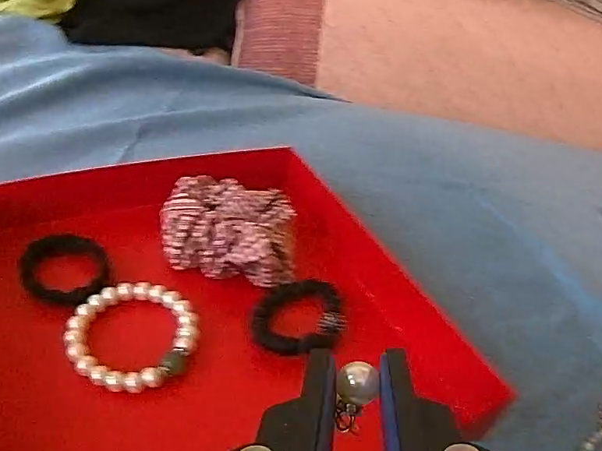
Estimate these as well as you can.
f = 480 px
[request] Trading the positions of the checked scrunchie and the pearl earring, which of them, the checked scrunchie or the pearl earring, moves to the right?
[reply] the checked scrunchie
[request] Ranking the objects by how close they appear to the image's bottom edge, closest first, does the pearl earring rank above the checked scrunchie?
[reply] yes
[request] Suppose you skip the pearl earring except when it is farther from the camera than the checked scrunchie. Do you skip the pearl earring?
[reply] yes
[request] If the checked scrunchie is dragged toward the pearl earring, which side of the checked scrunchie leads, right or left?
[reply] right
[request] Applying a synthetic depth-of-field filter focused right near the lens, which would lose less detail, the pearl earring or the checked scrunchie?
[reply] the pearl earring
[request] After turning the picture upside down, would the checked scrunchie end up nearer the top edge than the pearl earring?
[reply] no
